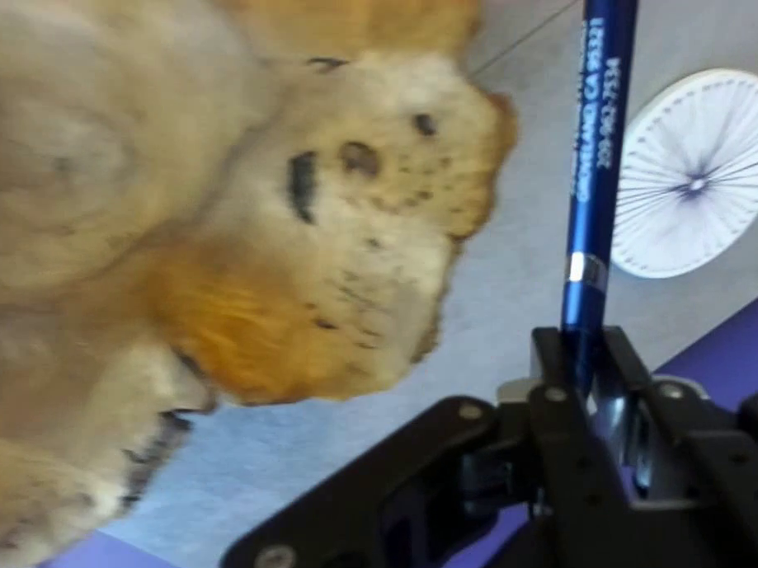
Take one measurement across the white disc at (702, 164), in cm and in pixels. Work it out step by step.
True span ≈ 10.5 cm
Opposite edges: (690, 270), (713, 69)
Span in pixels = sqrt((713 - 690)^2 + (270 - 69)^2) = 202 px
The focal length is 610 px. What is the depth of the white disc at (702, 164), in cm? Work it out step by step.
Distance = focal length * true span / span in pixels = 610 * 10.5 / 202 = 31.7 cm
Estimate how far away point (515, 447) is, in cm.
12.1
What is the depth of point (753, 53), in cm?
27.7
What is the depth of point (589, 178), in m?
0.14
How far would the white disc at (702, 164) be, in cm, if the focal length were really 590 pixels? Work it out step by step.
Distance = focal length * true span / span in pixels = 590 * 10.5 / 202 = 30.7 cm
